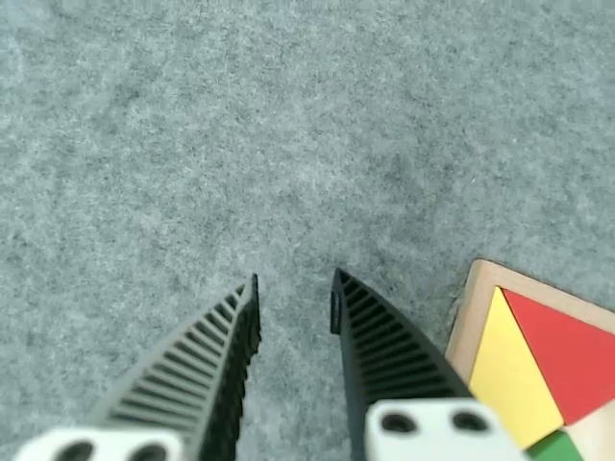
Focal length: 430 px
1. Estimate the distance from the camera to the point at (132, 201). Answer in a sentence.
That's 189 mm.
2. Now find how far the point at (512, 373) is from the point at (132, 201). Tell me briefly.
Straight line: 185 mm.
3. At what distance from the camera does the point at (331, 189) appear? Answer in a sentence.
The point at (331, 189) sits about 207 mm away.
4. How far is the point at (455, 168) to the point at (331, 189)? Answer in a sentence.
I'd say 67 mm.
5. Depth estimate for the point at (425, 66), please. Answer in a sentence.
That's 230 mm.
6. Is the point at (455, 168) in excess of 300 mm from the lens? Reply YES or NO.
NO
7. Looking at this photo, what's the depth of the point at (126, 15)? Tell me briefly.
Roughly 207 mm from the viewpoint.
